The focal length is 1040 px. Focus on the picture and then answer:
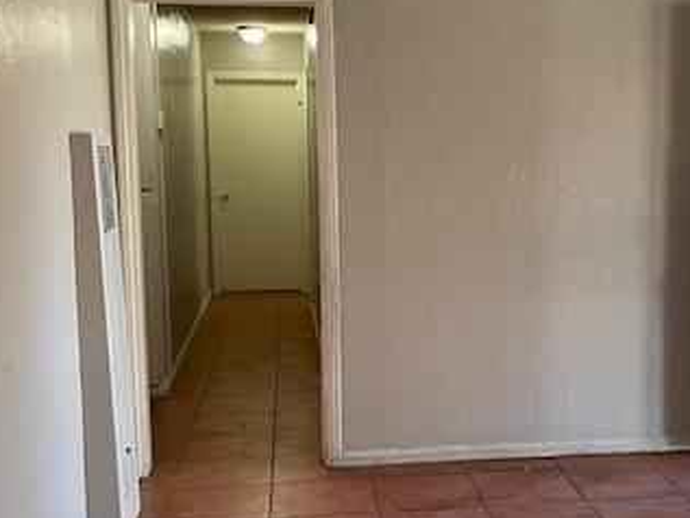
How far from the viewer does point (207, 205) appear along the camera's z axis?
10.00 meters

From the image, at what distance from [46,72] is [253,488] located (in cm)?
195

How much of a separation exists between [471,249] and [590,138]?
706 millimetres

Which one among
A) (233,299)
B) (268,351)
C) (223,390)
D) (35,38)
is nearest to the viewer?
(35,38)

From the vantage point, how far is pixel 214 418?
17.8ft

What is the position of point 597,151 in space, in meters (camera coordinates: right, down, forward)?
(1.09, -0.47, 4.44)

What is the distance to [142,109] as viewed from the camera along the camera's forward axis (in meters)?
5.71

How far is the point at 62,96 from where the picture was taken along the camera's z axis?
3298mm

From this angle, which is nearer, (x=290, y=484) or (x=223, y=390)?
(x=290, y=484)

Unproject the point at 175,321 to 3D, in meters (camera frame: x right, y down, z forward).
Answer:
(-1.05, 0.39, 6.73)

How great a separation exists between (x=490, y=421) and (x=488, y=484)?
395mm

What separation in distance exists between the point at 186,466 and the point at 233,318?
4.03 metres

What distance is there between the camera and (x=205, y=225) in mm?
9755

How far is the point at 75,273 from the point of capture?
131 inches

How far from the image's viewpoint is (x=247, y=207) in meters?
10.1

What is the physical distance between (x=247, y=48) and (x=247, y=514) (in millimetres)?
6565

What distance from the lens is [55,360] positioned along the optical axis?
3.03m

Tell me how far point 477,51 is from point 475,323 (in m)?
1.16

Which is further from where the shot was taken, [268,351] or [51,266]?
[268,351]

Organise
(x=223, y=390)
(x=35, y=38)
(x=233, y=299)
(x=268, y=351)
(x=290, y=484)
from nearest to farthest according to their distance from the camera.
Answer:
(x=35, y=38) < (x=290, y=484) < (x=223, y=390) < (x=268, y=351) < (x=233, y=299)

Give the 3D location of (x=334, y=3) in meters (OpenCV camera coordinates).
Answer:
(-0.04, -1.04, 4.32)

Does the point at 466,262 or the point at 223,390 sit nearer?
the point at 466,262

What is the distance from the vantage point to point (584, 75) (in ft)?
14.4
